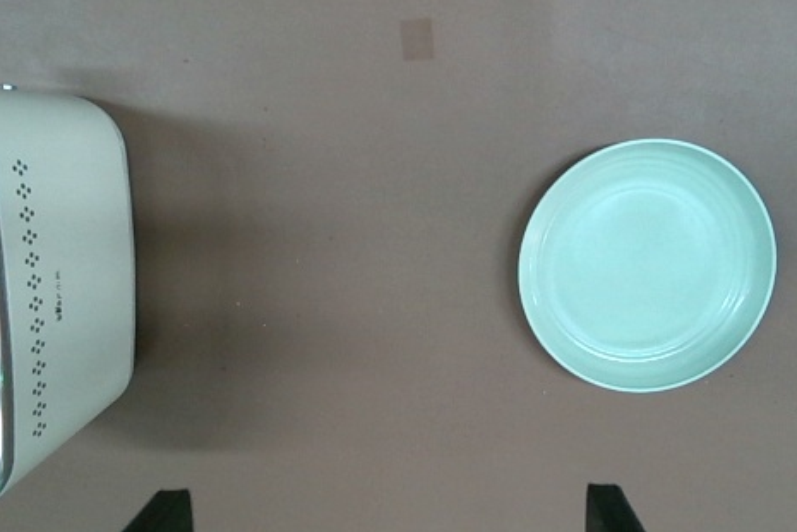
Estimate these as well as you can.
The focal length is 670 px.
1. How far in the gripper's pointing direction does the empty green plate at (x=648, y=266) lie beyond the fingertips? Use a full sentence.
The approach-axis offset between the TCP and the empty green plate at (x=648, y=266) is 36.3 cm.
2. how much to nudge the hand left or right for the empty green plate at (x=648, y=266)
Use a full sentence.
I need to move sideways to line up with the empty green plate at (x=648, y=266), and the move is 17.8 cm right.
